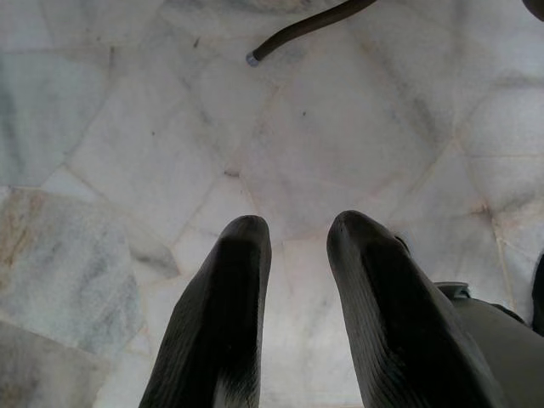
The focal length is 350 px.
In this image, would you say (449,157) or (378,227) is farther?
(449,157)

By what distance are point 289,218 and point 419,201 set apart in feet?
0.791

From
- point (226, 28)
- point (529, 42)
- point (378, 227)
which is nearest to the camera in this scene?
point (378, 227)

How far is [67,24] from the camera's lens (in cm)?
82.9

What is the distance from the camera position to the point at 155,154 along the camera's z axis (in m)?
0.748

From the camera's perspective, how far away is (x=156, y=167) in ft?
2.450

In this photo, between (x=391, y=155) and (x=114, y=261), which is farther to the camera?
(x=114, y=261)

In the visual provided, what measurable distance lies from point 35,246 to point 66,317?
18.0 centimetres

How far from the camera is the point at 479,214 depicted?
610 mm

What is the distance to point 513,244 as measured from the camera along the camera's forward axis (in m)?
0.600

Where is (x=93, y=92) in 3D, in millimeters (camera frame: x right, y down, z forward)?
(-421, -255, 804)

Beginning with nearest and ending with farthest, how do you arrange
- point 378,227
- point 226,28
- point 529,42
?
point 378,227, point 529,42, point 226,28

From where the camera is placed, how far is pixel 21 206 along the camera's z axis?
2.678 ft

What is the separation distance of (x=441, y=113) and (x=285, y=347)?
52.6 cm

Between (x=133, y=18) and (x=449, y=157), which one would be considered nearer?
(x=449, y=157)

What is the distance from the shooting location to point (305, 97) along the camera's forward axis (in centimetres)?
67.6

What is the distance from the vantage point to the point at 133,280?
75.0cm

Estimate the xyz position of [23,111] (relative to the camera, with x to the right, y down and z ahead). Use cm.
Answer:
(-61.4, -22.0, 84.4)

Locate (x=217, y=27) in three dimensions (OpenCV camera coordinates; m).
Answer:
(-0.120, -0.362, 0.720)

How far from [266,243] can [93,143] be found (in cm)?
81.4

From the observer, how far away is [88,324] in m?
0.770

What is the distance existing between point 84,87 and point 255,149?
0.453 meters

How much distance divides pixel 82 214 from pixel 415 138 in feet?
2.361
